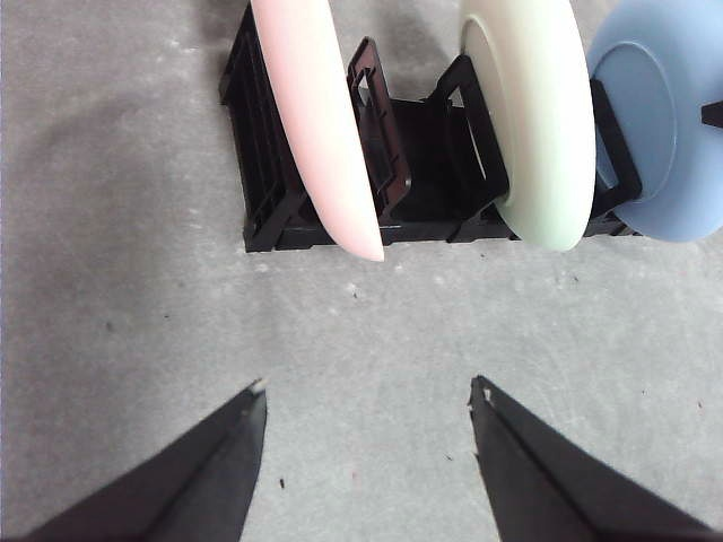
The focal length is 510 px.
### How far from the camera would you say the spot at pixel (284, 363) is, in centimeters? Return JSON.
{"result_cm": 31}

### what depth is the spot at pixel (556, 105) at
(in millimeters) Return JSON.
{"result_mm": 252}

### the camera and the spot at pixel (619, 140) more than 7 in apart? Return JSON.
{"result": true}

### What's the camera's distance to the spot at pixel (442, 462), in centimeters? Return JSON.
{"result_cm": 33}

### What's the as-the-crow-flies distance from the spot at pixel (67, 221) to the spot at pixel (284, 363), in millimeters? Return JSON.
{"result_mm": 142}

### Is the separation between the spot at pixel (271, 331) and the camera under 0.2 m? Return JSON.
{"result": false}

